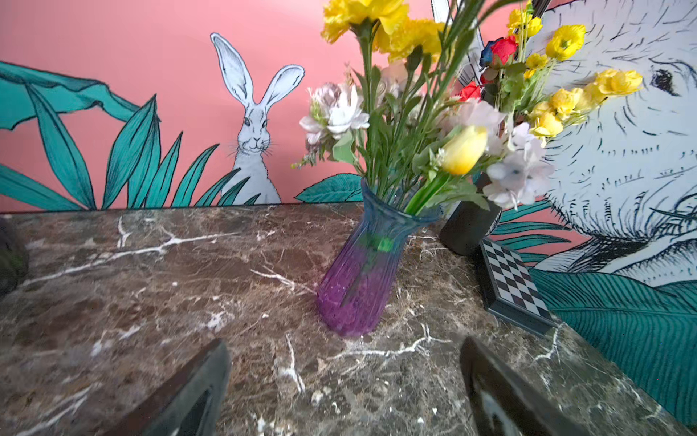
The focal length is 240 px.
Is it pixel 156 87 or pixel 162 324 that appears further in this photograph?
pixel 156 87

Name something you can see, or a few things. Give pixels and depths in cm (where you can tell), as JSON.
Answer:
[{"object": "yellow tulip", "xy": [463, 150], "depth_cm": 21.9}, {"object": "purple glass vase", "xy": [358, 287]}]

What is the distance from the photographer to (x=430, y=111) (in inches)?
9.55

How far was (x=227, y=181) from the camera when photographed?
52.7cm

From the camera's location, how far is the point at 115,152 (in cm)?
40.5

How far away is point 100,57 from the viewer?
0.338 m

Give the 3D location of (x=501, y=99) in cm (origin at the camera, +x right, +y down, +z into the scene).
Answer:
(37.2, -24.6, 57.0)

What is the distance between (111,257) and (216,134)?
24.8 centimetres

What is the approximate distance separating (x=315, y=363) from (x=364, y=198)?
0.218m

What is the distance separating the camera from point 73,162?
0.384 m

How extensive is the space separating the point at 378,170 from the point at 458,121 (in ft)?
0.301

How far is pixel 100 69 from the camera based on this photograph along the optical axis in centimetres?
34.5

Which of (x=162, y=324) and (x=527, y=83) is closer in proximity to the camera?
(x=162, y=324)

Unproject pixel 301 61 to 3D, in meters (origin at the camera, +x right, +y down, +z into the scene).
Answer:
(-0.078, -0.272, 0.473)

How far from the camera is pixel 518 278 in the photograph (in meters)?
0.585

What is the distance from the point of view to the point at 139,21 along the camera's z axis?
1.112ft

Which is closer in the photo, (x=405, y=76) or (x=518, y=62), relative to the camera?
(x=405, y=76)

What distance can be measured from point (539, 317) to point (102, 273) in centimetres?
75.3
